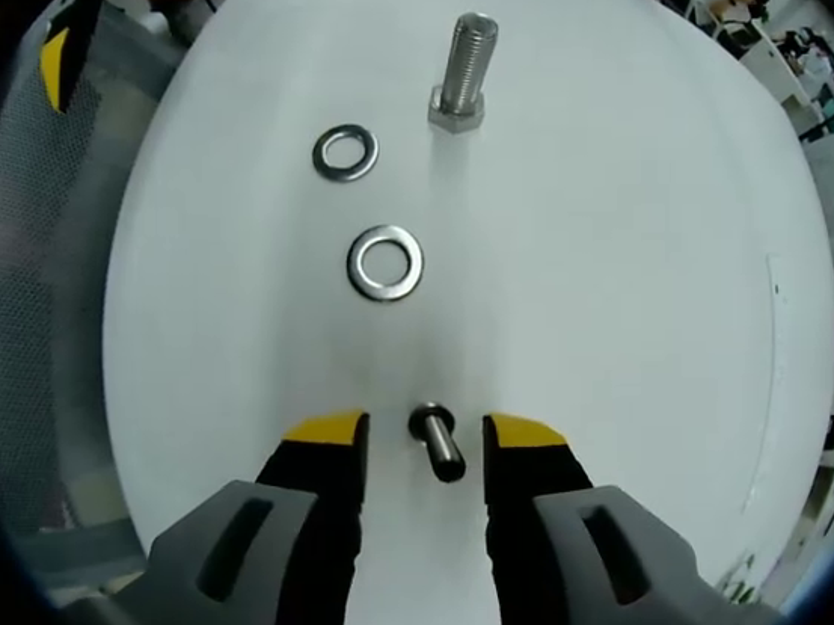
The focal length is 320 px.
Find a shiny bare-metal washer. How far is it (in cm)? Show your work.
Location: (386, 233)
Edge pixels: (347, 263), (423, 263)
Span in pixels = 423 - 347 = 76 px
Physical span ≈ 3.5 cm
Distance = focal length × physical span / span in pixels = 320 × 3.5 / 76 = 14.7 cm
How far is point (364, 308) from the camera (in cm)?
14.6
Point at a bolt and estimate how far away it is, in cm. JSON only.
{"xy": [456, 107], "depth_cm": 15.2}
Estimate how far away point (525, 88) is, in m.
0.176
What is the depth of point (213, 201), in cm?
15.2
